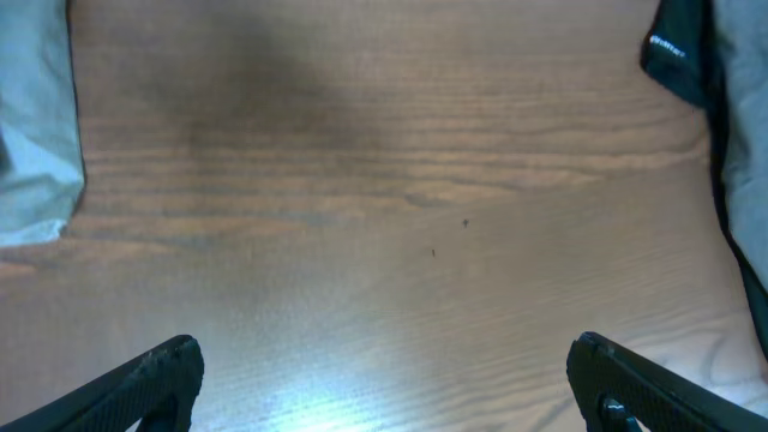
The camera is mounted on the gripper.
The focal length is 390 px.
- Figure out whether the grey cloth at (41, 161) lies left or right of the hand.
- Left.
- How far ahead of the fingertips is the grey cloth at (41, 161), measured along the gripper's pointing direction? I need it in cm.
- 14.7 centimeters.
